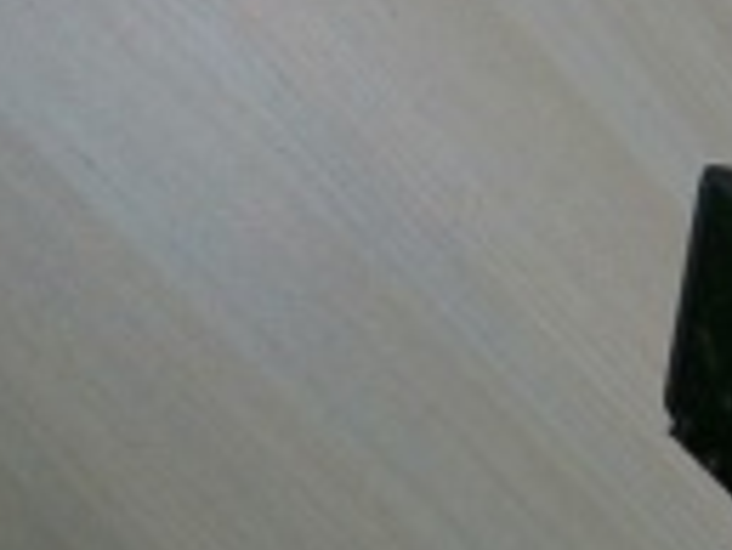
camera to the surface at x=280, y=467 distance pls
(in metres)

0.209 m

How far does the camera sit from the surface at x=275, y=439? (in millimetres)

209 mm

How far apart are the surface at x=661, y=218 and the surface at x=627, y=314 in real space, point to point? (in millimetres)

21 mm

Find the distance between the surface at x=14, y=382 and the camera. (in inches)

7.3 in

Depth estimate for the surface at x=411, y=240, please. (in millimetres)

224 mm

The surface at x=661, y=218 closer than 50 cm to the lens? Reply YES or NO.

YES

